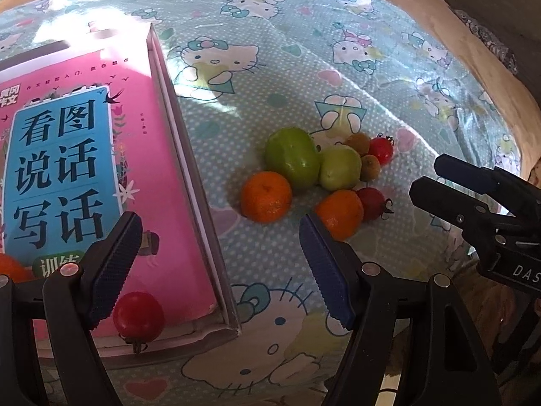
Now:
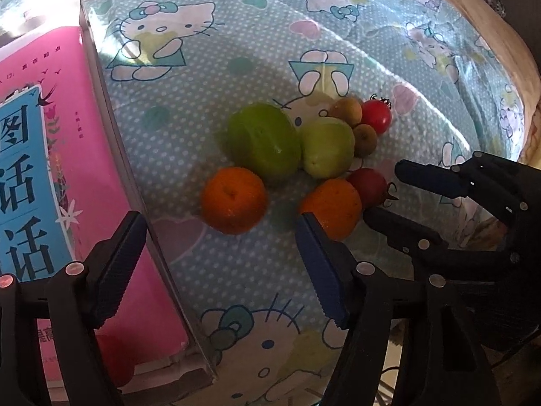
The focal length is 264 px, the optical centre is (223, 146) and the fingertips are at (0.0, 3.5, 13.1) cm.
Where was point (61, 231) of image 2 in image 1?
[116, 203]
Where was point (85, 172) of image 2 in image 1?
[145, 160]
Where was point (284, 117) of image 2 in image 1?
[310, 141]
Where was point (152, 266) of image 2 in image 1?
[193, 241]
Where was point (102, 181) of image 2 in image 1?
[160, 169]
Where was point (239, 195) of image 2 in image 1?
[274, 190]
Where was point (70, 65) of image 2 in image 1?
[137, 76]
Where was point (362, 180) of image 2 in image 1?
[365, 195]
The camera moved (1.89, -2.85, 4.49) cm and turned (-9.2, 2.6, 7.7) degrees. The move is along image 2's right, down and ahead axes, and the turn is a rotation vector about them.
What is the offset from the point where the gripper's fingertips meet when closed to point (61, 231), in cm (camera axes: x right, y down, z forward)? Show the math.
Match in image 1: (116, 203)
Lens distortion: too large to triangulate
Depth ≈ 13.4 cm
Right of the camera ≈ -10.0 cm
Down from the camera ≈ 5.2 cm
Offset = (right, down, depth) - fingertips = (-10.0, 5.2, 13.4) - (0.0, 3.5, 13.1) = (-10.0, 1.7, 0.3) cm
Would closing now pinch that exact spot? no
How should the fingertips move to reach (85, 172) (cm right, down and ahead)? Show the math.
Match in image 1: (145, 160)
Lens distortion: too large to triangulate
Depth ≈ 15.1 cm
Right of the camera ≈ -8.8 cm
Down from the camera ≈ 1.6 cm
Offset = (right, down, depth) - fingertips = (-8.8, 1.6, 15.1) - (0.0, 3.5, 13.1) = (-8.8, -1.9, 2.0) cm
Would closing now pinch that exact spot? no
